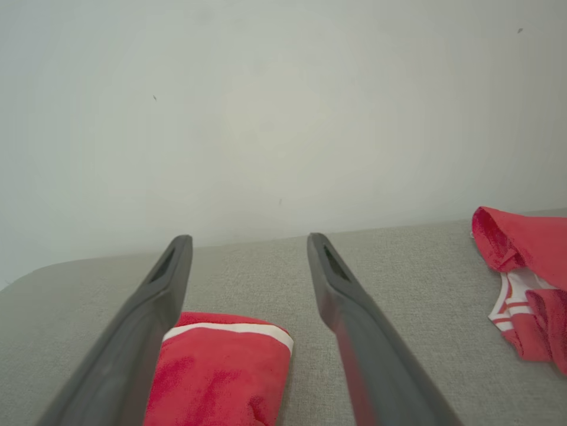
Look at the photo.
Prompt: Please compare the spot at (286, 254) and the spot at (129, 61) and say which is nearer to the camera.
Response: the spot at (286, 254)

Prompt: Please compare the spot at (80, 316) and the spot at (527, 57) and say which is nearer to the camera.
Response: the spot at (80, 316)

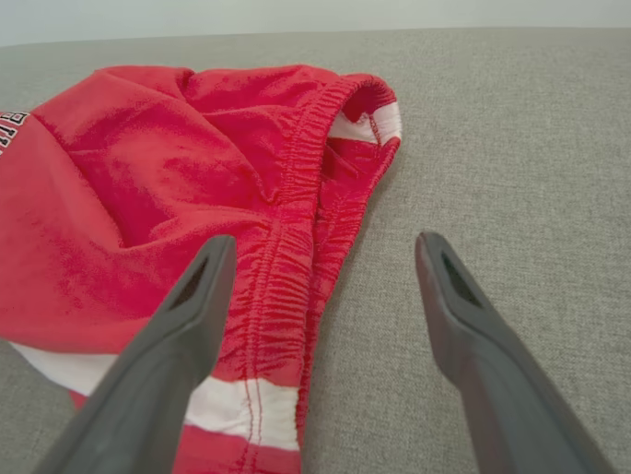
Prompt: Please compare the spot at (417, 192) and the spot at (62, 354) and say which is nearer to the camera.
Response: the spot at (62, 354)

Prompt: Please compare the spot at (6, 131) and the spot at (443, 17) and say which is nearer to the camera.
Response: the spot at (6, 131)

